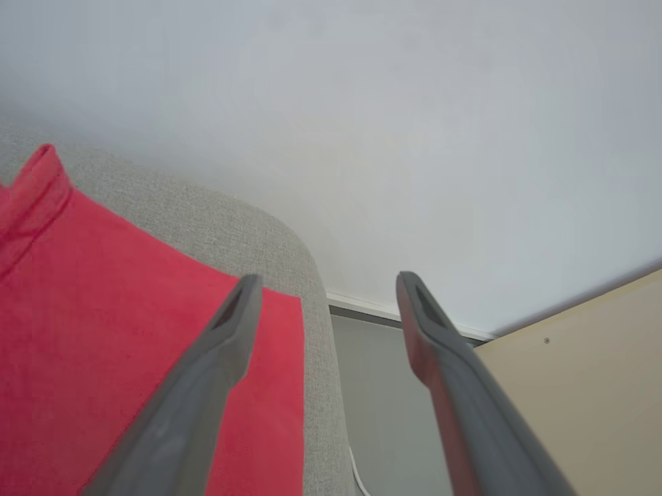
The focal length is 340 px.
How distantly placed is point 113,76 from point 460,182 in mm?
391

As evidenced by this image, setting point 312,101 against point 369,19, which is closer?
point 369,19

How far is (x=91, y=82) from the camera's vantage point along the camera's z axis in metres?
0.32

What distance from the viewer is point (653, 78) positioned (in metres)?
0.36

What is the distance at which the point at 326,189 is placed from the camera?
43.2 cm

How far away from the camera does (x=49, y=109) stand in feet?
1.08

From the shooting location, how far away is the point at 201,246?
9.19 inches

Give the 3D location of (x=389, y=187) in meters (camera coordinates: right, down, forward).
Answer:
(0.075, -0.078, 0.438)

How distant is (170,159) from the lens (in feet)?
1.25

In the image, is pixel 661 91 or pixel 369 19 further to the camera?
pixel 661 91

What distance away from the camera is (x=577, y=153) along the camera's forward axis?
0.43m

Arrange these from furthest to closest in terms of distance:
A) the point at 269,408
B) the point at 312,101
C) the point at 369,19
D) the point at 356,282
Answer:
1. the point at 356,282
2. the point at 312,101
3. the point at 369,19
4. the point at 269,408

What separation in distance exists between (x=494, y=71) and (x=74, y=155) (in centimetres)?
36.8

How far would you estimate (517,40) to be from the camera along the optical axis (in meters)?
0.32

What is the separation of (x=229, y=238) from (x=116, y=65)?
0.20 m

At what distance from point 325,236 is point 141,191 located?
0.28 metres

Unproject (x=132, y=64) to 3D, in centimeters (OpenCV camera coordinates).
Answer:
(-17.3, -16.1, 31.0)
